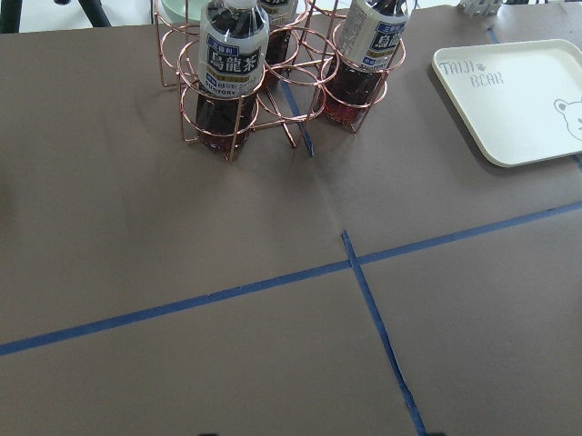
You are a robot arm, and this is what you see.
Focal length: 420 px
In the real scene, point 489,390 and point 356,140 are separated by 33 centimetres, point to point.
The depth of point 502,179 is 58 centimetres.
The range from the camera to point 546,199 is 58 centimetres.
